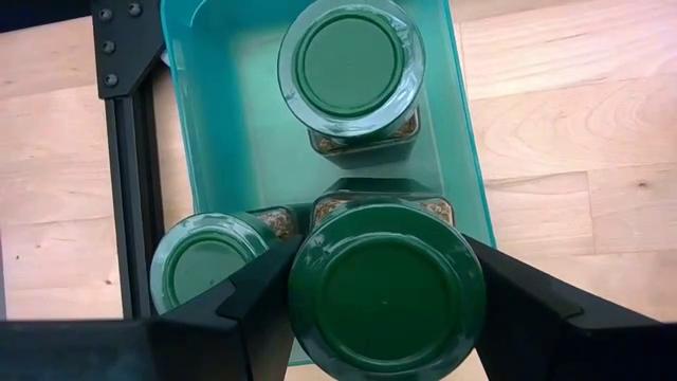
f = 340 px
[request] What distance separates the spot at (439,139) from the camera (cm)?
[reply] 20.0
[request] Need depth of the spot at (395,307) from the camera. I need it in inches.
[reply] 3.0
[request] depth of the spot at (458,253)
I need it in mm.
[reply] 76
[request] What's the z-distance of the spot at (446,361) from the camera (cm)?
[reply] 7.7
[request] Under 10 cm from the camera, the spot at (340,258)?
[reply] Yes.
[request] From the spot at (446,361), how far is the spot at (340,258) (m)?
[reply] 0.034
